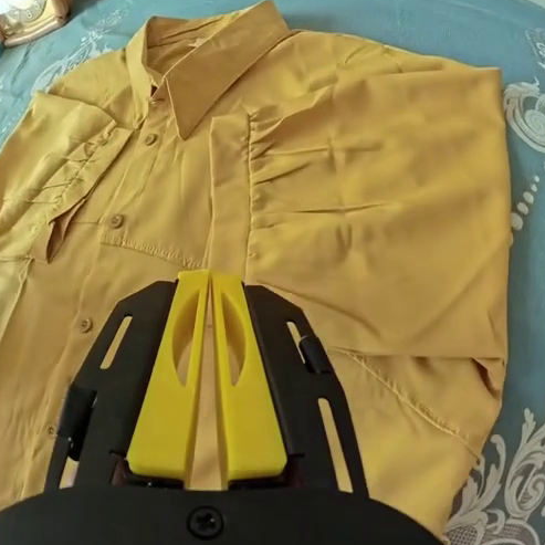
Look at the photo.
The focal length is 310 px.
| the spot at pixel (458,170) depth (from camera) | 21.4 cm |
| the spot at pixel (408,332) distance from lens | 19.2 cm |
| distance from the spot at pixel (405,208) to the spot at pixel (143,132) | 27.5 cm |
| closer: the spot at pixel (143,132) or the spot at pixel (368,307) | The spot at pixel (368,307) |
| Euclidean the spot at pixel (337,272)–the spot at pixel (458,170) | 12.6 cm |
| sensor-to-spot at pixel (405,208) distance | 21.5 cm |
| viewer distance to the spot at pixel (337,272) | 21.3 cm |
